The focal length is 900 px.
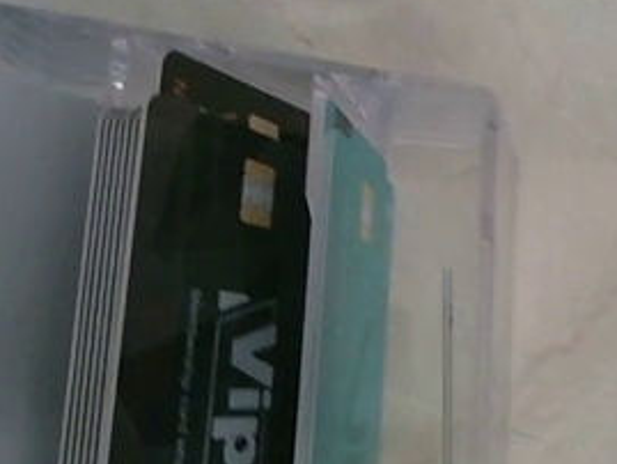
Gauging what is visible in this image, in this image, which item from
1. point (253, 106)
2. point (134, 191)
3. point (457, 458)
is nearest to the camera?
point (134, 191)

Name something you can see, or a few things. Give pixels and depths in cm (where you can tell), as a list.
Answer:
- teal card (354, 334): 16.4 cm
- thin card (446, 377): 20.0 cm
- clear stand (491, 219)
- shiny black card (216, 357): 14.7 cm
- white card (1, 334): 14.2 cm

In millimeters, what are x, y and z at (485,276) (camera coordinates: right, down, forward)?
(41, 10, 206)

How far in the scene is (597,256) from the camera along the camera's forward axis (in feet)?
0.687

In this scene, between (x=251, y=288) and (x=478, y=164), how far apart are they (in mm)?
78

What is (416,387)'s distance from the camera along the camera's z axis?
20.1 cm

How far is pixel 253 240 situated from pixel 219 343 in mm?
19

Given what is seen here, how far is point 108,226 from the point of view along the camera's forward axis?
0.451 feet

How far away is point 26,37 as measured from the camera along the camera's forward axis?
0.478 ft

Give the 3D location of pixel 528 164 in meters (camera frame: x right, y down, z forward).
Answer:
(0.053, -0.016, 0.210)

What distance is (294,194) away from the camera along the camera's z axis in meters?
0.163

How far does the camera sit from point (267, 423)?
0.511 ft

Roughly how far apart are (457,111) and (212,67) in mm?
79

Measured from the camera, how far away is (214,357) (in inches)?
5.79

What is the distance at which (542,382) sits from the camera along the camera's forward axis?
0.204m

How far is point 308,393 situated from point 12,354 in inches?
1.79

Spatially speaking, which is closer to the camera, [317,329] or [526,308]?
[317,329]

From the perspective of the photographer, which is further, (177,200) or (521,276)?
(521,276)
